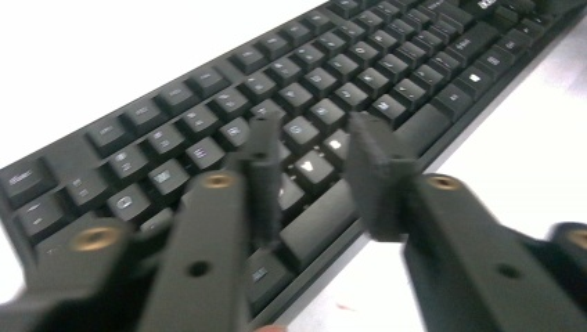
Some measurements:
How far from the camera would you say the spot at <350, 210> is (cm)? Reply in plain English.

Depth: 13.0 centimetres.

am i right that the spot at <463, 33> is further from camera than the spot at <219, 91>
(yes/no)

Yes.

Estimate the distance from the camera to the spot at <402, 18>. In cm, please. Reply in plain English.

It's 20.3 centimetres away.

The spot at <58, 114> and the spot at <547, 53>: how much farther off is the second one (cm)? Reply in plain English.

by 4.2 centimetres

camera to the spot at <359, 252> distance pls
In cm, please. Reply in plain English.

Roughly 13.8 centimetres.

